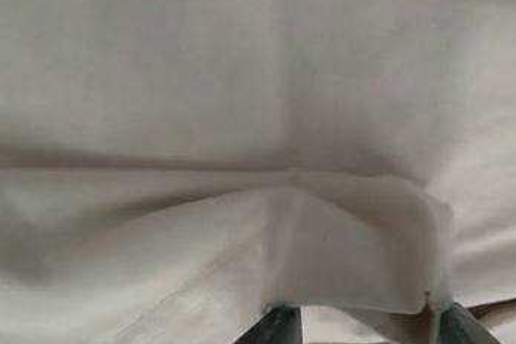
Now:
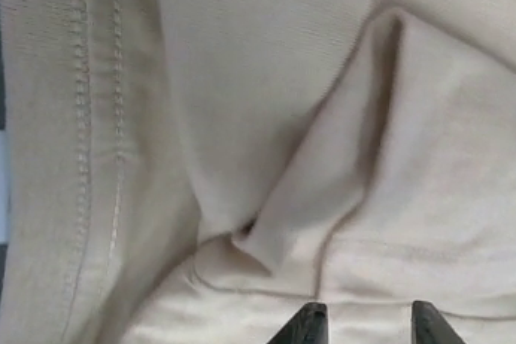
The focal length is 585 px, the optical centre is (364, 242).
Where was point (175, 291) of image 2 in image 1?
out of view
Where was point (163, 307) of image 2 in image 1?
out of view
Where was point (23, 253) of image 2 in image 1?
out of view
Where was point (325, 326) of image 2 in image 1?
on the gripper
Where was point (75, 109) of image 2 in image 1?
out of view
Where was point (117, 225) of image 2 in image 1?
out of view
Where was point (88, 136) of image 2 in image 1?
out of view
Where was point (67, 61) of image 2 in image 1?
out of view
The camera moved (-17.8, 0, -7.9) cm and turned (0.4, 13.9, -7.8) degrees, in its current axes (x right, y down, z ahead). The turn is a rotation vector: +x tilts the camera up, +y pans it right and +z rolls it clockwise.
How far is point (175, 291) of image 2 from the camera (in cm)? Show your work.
Same point in image 1: out of view, so can't triangulate
Depth by eye ≈ 15.4 cm
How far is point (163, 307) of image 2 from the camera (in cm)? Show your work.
Same point in image 1: out of view, so can't triangulate
Depth by eye ≈ 15.5 cm
